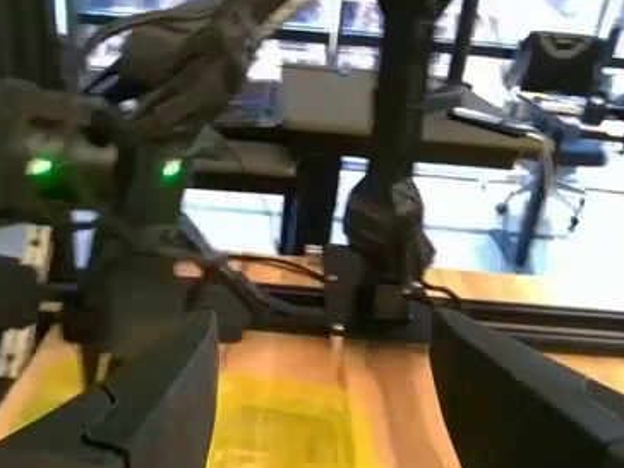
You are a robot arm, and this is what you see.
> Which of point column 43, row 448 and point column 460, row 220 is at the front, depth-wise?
point column 43, row 448
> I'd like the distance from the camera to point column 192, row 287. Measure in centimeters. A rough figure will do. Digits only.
36
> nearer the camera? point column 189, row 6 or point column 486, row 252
point column 189, row 6
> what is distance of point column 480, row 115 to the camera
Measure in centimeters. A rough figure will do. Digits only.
107
